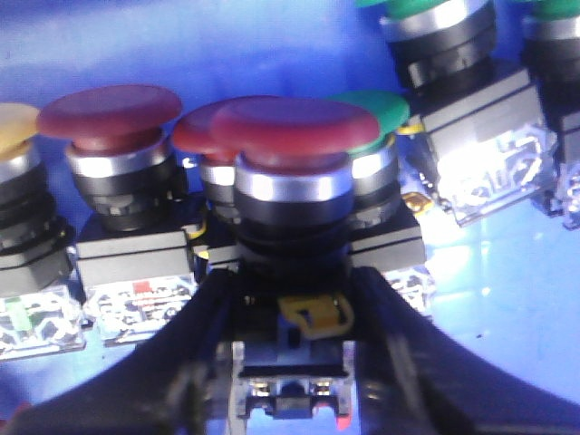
From this vantage point, how far off is the red button at <294, 127> in centimeters? Just the number.
9.0
Which one is more distant from the lens: the yellow cap at <11, 127> or point <86, 391>?
yellow cap at <11, 127>
Is point <323, 186> located more distant from the camera compared to point <128, 263>? Return a boolean.
false
How much distance lies between the green cap at <385, 109> and the yellow cap at <11, 127>, point to point in centimeters? Just the number.
10.1
